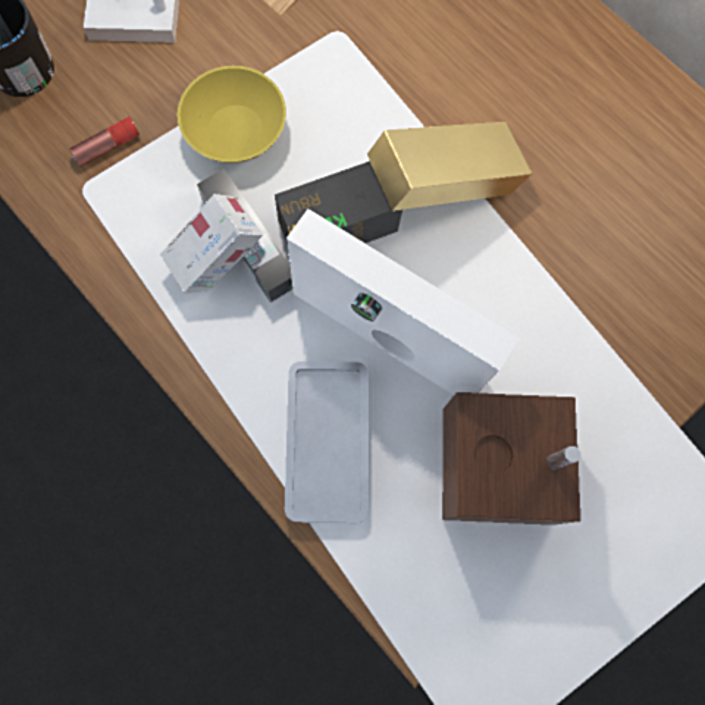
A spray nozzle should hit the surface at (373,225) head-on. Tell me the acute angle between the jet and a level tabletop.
0 deg
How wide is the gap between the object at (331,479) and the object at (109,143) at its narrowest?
0.298 m
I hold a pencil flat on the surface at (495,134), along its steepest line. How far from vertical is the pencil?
65 deg
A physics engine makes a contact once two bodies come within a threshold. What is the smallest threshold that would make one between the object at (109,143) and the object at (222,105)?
0.049 m
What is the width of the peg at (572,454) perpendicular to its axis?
0.012 m
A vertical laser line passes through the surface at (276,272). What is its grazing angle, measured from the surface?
90 deg
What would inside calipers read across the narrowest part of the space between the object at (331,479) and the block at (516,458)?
0.068 m
